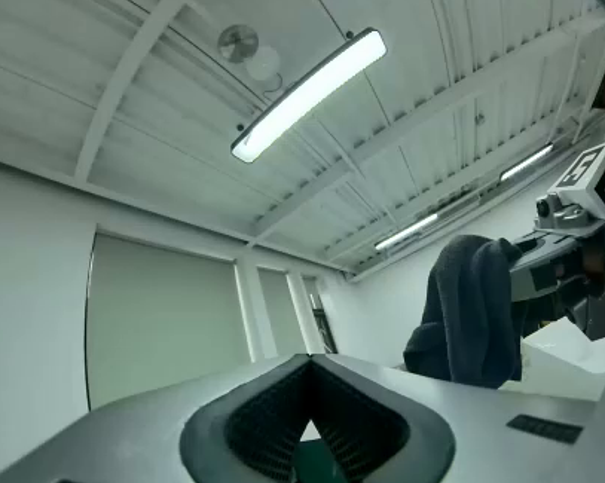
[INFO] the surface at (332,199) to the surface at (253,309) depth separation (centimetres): 42
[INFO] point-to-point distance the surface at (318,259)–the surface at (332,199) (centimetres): 131
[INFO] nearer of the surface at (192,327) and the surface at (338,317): surface at (192,327)
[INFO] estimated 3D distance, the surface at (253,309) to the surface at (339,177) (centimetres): 168
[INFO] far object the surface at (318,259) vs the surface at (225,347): surface at (318,259)
